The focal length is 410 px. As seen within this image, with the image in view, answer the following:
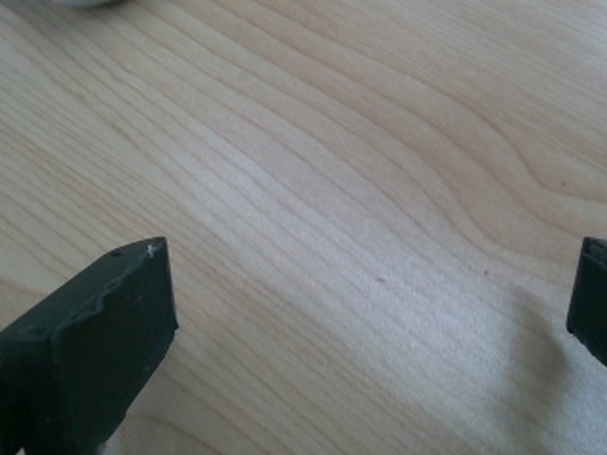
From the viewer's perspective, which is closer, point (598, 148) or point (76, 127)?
point (598, 148)

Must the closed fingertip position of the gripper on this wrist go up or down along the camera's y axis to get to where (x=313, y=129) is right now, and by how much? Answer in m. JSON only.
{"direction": "up", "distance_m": 0.039}

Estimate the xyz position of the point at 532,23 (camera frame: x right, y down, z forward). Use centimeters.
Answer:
(8.7, -7.7, 14.9)

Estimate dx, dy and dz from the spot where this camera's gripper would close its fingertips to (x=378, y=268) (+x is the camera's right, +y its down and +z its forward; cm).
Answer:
(0.4, 0.5, 0.3)

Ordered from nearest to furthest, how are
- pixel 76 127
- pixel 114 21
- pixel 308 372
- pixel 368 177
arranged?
pixel 308 372 → pixel 368 177 → pixel 76 127 → pixel 114 21

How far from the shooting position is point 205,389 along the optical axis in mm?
106

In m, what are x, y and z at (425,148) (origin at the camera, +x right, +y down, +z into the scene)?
(0.039, -0.025, 0.130)

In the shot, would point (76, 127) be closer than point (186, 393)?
No

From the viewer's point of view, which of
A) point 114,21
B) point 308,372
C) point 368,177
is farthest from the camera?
point 114,21

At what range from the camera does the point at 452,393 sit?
0.099m

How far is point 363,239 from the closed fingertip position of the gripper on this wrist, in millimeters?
8

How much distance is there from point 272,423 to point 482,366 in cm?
5.4

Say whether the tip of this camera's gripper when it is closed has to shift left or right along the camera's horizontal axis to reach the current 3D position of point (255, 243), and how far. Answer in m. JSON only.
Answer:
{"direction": "left", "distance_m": 0.031}

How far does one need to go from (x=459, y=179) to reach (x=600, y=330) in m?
0.061

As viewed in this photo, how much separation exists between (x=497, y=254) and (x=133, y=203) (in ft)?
0.362

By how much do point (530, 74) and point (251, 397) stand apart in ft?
0.452

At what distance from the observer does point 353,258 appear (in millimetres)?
117

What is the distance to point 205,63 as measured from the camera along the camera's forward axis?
0.509ft

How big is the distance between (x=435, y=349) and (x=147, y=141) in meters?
0.112

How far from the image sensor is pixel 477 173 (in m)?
0.124

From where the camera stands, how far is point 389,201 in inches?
4.85

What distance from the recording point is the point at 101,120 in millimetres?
148

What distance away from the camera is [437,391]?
0.327ft

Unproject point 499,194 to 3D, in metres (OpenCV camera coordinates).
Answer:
(0.059, -0.010, 0.120)

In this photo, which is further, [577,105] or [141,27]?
[141,27]

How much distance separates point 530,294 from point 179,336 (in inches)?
3.74

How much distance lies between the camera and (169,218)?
0.128 meters
